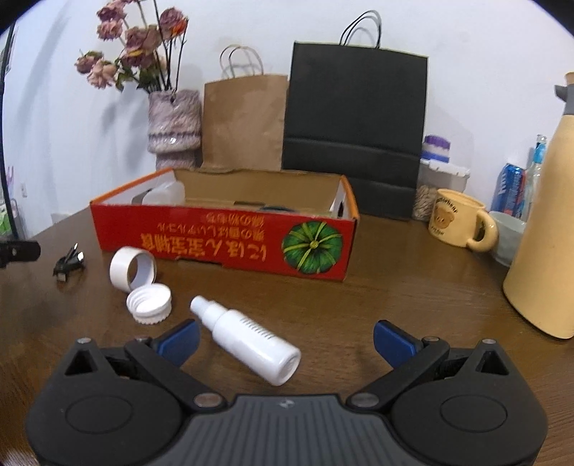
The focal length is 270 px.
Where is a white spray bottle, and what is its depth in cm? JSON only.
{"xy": [248, 339], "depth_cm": 16.2}
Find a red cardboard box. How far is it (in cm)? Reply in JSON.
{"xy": [230, 240], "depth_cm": 26.8}
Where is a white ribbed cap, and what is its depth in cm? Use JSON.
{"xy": [149, 303], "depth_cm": 20.2}
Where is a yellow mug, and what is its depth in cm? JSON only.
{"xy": [459, 224], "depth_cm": 37.1}
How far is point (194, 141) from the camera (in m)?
0.54
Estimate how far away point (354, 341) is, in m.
0.20
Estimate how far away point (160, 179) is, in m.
0.43
